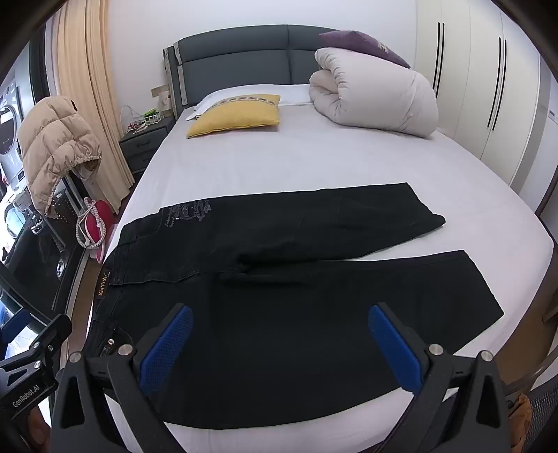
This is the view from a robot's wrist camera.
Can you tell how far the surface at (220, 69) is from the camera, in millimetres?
1268 millimetres.
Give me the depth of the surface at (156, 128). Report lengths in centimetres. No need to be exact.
127 centimetres.
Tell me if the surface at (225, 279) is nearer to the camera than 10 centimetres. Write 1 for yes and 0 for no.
0
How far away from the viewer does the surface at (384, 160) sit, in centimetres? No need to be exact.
65 centimetres.
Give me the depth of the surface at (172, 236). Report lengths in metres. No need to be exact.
0.39 metres.
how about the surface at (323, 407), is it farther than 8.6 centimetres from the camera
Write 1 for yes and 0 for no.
1
